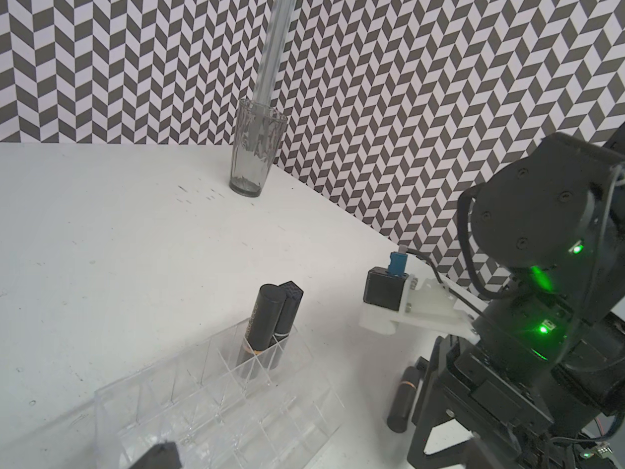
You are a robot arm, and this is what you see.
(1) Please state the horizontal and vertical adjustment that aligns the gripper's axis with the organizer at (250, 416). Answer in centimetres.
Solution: left: 4.6, then down: 14.9
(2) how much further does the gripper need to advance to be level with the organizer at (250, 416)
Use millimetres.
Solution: 132
